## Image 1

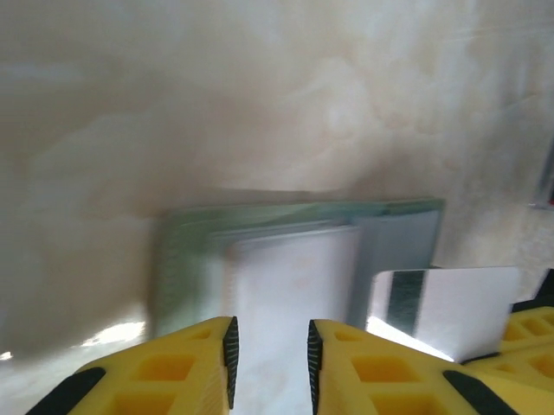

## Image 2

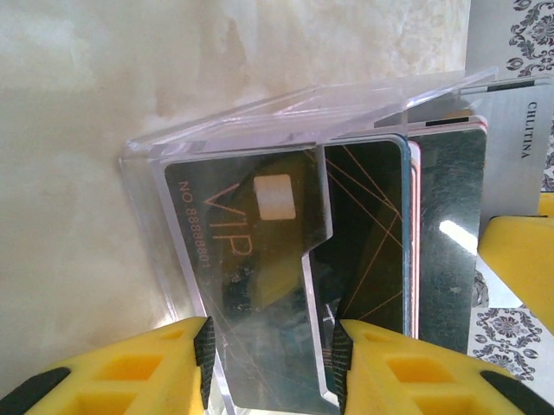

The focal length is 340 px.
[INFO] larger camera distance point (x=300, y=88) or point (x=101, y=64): Point (x=300, y=88).
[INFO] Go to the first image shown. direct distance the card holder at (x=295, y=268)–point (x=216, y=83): 74 mm.
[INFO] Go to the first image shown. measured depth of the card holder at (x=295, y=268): 133 mm.
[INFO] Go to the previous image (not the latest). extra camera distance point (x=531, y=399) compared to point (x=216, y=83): 24 mm.
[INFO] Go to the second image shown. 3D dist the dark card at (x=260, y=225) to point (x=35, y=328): 54 mm.
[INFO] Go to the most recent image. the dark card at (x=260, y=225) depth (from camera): 78 mm.
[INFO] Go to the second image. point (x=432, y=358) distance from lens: 68 mm.
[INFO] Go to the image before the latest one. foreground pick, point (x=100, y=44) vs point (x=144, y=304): Point (x=100, y=44).
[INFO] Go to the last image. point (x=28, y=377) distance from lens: 73 mm.
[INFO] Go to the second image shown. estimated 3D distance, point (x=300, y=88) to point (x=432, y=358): 107 mm.
